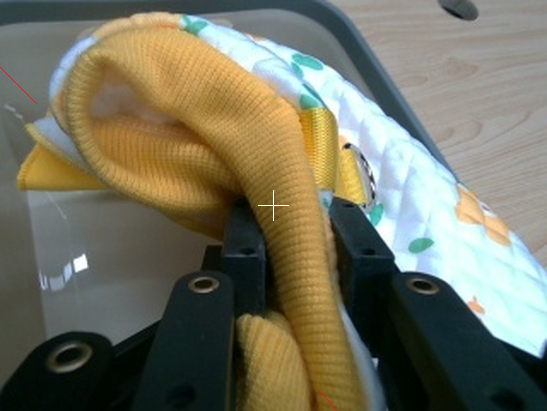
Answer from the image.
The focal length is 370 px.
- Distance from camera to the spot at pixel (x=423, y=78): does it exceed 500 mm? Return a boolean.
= false
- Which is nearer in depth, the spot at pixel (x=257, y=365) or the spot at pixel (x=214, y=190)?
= spot at pixel (x=257, y=365)
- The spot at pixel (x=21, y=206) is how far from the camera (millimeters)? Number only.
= 187
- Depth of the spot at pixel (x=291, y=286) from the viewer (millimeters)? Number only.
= 81
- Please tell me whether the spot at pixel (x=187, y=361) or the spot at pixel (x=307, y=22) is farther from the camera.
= spot at pixel (x=307, y=22)
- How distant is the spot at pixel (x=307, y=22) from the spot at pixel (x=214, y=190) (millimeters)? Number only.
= 156
